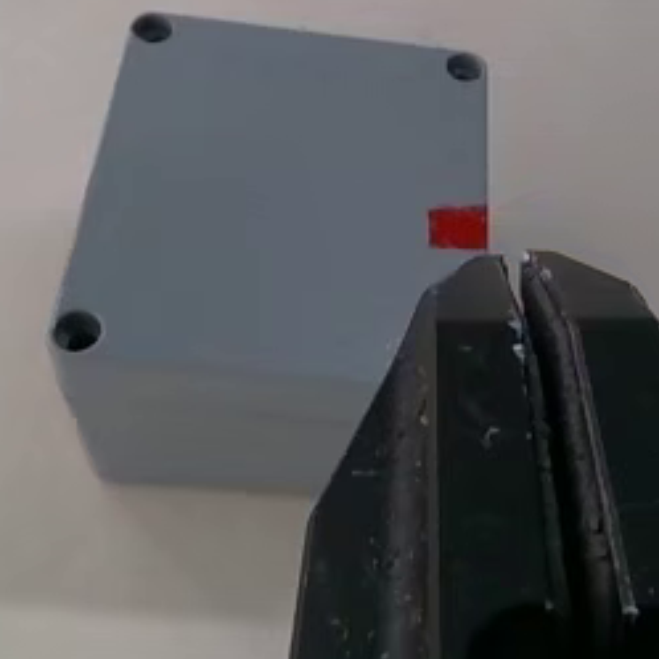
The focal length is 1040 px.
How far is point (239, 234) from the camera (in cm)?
17.6
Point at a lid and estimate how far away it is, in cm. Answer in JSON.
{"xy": [295, 168], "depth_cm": 18.5}
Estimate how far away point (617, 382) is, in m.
0.071
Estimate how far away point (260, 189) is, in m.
0.182
